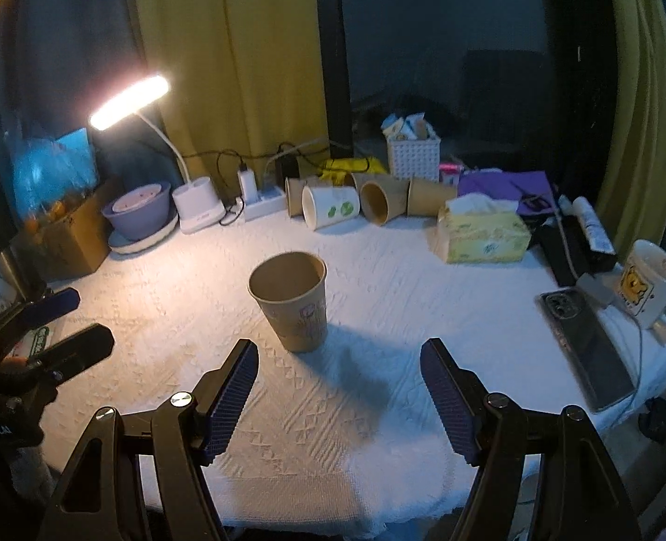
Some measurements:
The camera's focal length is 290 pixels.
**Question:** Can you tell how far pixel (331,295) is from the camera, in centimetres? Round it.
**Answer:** 35 cm

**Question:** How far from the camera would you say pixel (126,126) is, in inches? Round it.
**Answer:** 18 in

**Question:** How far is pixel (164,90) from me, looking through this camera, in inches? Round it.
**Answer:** 13 in

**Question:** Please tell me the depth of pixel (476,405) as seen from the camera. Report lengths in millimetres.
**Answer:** 70 mm

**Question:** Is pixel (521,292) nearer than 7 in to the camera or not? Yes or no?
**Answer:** no

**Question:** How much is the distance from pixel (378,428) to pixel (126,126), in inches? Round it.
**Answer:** 28 in

